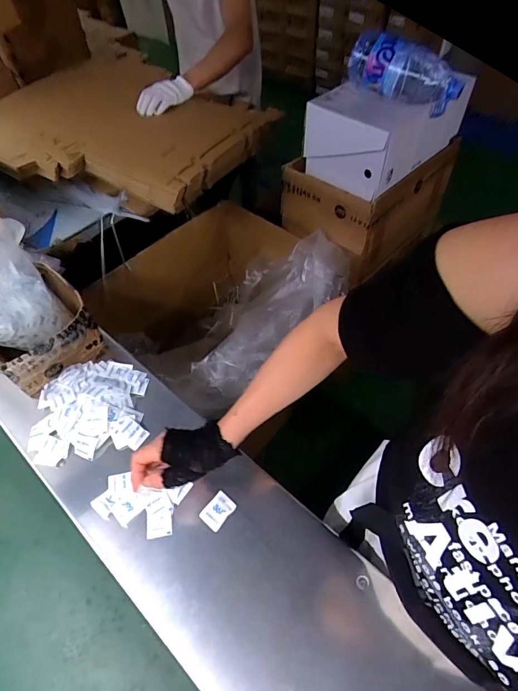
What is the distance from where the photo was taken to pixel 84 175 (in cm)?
99.2

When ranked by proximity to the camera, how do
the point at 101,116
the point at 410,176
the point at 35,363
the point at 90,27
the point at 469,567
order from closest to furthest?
1. the point at 469,567
2. the point at 35,363
3. the point at 410,176
4. the point at 101,116
5. the point at 90,27

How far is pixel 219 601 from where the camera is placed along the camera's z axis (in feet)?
1.59

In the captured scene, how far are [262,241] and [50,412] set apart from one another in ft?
2.70

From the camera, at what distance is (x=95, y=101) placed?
1.06 m

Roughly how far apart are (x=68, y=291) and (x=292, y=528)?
0.58m

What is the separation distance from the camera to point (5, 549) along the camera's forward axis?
56.7 cm

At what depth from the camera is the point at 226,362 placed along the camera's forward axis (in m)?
0.83

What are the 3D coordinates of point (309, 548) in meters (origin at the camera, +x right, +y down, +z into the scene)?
(0.067, 0.271, 0.512)

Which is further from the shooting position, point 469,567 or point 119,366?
point 119,366

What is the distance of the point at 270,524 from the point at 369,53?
0.94 meters

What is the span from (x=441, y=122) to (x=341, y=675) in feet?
3.32

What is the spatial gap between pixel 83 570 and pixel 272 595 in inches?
10.71

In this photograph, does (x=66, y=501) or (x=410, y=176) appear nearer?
(x=66, y=501)

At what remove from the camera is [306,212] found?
1.01 meters

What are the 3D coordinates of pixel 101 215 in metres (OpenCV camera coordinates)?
(-0.406, -0.333, 0.982)

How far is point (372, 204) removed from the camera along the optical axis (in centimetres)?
86.6

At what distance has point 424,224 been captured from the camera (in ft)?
3.60

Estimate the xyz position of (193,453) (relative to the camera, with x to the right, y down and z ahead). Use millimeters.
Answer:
(-79, 130, 461)

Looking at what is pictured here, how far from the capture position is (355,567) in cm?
50.2

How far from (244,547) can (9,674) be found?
32.7 centimetres

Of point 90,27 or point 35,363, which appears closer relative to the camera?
point 35,363

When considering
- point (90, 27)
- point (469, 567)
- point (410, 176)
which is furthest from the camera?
point (90, 27)
